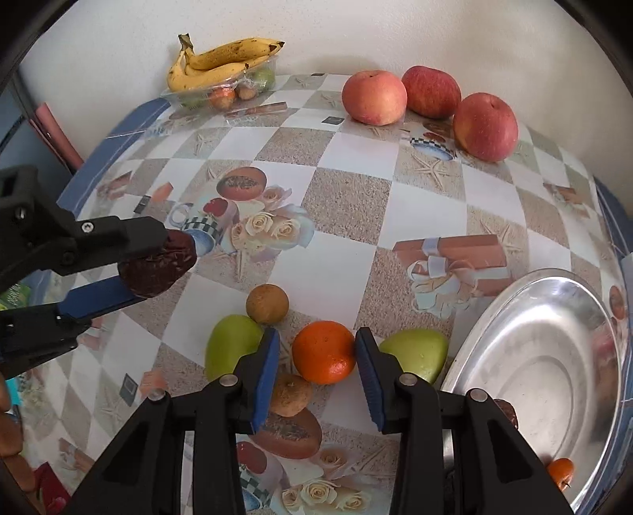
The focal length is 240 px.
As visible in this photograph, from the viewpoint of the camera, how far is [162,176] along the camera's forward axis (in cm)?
23.7

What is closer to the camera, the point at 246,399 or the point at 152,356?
the point at 246,399

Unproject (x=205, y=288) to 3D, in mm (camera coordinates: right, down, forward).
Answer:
(-84, 12, 173)

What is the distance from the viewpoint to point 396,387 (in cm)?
7.0

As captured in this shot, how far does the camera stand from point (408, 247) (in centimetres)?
16.5

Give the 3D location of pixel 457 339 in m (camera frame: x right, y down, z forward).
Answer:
(0.095, 0.045, 0.138)

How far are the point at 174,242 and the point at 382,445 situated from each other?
162mm

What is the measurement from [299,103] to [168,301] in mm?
288

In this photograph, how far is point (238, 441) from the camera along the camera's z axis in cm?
12.5

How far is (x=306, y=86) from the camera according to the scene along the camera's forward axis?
29.3 cm

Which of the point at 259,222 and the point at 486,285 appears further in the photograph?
the point at 259,222

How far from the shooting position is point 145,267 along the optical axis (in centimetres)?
9.3

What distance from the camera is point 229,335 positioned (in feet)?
0.403

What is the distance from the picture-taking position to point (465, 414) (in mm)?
56

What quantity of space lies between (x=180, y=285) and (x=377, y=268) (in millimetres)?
154

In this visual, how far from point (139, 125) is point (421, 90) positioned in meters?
0.538

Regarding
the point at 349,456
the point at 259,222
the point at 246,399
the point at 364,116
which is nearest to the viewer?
the point at 246,399
